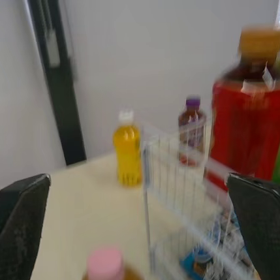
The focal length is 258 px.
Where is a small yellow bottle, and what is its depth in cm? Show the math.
Pixel: (128, 153)
Opposite edges: (125, 111), (127, 187)
Apparent size = √((127 − 125)² + (187 − 111)²) = 76 px
True size ≈ 16.1 cm
Depth = focal length × true size / apparent size = 258 × 16.1 / 76 = 54.7 cm
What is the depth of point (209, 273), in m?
0.292
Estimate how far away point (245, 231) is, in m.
0.089
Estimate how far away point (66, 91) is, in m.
0.709
